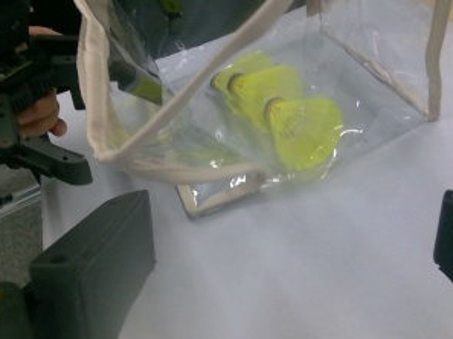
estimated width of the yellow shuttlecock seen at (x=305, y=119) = 5.9 cm
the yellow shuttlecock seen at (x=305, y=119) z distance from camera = 28.7 cm
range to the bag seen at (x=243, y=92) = 31.4 cm
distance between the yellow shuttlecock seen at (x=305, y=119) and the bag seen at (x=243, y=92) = 6.9 cm
